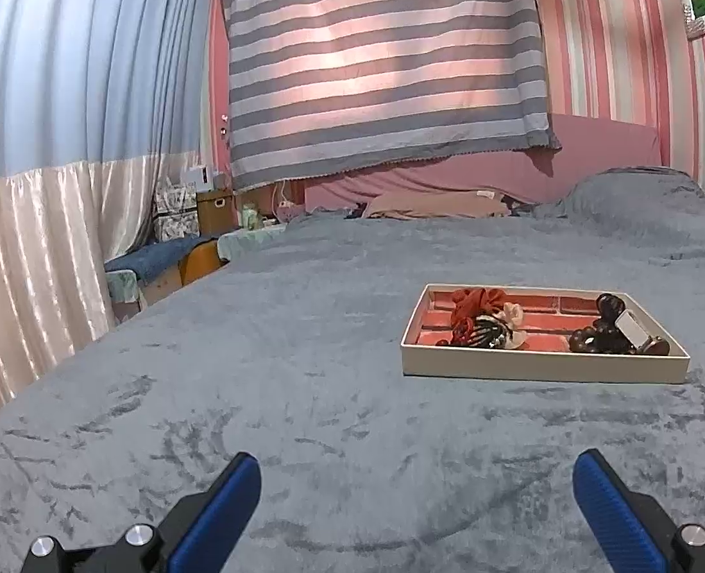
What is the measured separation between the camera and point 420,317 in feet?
1.75

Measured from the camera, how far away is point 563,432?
279mm

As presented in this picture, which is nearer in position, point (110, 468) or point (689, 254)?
point (110, 468)

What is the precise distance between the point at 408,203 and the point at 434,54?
2.730 feet

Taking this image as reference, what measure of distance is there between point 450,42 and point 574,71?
0.73 m

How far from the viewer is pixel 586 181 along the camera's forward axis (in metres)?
1.62

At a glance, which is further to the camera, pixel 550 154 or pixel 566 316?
pixel 550 154

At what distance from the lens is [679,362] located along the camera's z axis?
0.31m

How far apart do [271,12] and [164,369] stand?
219.2cm

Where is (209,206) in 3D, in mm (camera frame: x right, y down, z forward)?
(-850, -480, 2204)

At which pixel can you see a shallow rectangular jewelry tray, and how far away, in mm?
(544, 367), 360 mm

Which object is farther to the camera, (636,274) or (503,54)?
(503,54)

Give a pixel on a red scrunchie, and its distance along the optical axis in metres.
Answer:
[475,301], 0.504 metres

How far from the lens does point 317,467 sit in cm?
28.4

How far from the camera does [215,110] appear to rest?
2.24 metres

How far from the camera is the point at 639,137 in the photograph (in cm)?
166.0

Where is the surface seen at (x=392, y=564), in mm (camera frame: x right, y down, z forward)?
(18, 162, 189)

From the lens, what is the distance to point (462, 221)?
4.916 ft

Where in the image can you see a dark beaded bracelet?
[597, 341]

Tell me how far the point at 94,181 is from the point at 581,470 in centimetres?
209.4
